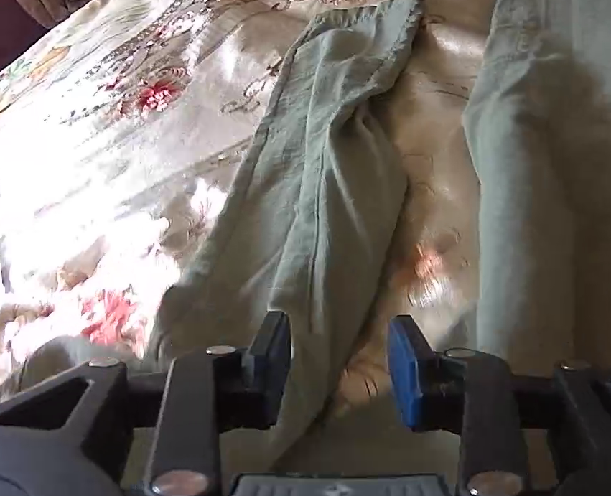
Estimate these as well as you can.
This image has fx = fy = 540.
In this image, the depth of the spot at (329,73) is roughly 36.0 centimetres.
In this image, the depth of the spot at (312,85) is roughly 37.3 centimetres.
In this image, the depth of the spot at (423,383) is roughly 10.0 centimetres.
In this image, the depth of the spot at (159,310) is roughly 22.7 centimetres.
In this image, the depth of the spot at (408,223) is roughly 26.5 centimetres.
